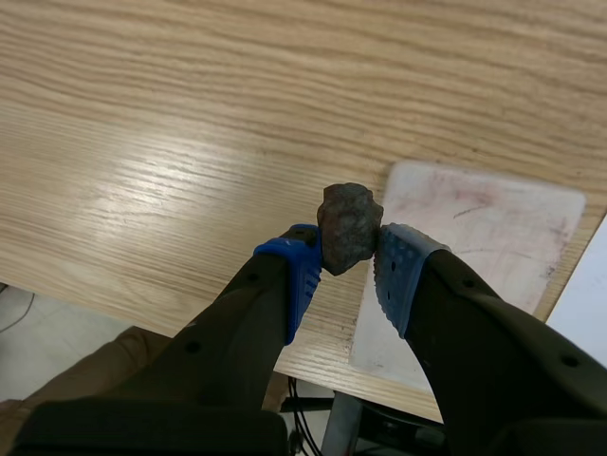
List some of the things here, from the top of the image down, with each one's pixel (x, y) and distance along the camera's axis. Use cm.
1. white rectangular board: [514, 233]; 12.2 cm
2. white rectangular board: [579, 314]; 14.1 cm

